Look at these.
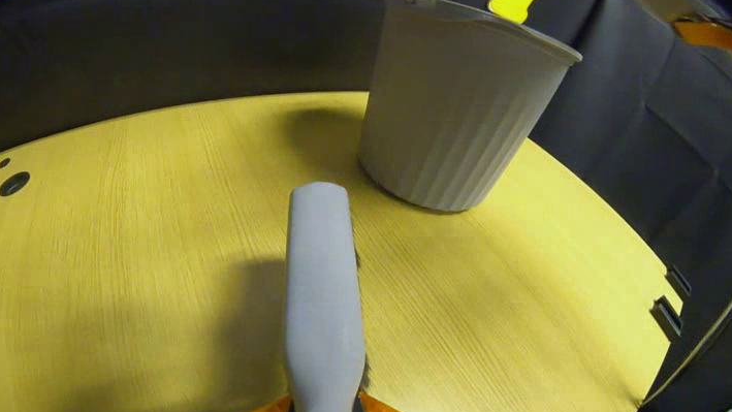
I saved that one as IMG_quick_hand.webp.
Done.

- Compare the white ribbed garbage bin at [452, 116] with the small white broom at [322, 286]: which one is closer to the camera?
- the small white broom
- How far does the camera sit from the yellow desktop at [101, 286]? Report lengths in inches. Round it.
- 8 in
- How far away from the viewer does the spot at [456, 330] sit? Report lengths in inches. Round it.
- 10 in
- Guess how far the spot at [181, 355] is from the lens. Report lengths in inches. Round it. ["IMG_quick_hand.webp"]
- 7 in
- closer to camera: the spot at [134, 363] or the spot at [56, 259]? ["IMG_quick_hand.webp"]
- the spot at [134, 363]
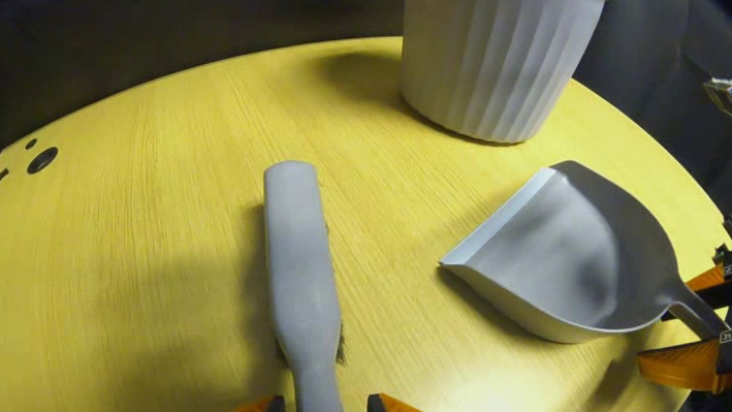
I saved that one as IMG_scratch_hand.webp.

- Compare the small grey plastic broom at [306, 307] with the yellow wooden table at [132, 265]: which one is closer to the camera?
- the small grey plastic broom
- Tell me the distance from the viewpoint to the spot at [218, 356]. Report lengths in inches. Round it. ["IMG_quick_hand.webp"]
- 7 in
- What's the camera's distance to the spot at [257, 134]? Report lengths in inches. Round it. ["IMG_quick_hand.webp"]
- 16 in
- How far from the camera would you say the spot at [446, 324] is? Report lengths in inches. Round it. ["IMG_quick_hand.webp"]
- 10 in
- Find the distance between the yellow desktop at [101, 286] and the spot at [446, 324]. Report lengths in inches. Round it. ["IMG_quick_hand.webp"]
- 11 in
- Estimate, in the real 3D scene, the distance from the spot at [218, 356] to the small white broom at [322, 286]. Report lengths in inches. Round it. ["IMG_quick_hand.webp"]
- 5 in
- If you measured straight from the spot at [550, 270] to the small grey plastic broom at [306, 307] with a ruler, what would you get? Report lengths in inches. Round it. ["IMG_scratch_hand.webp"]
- 8 in
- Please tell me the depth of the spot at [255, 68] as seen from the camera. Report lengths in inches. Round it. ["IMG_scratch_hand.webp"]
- 16 in
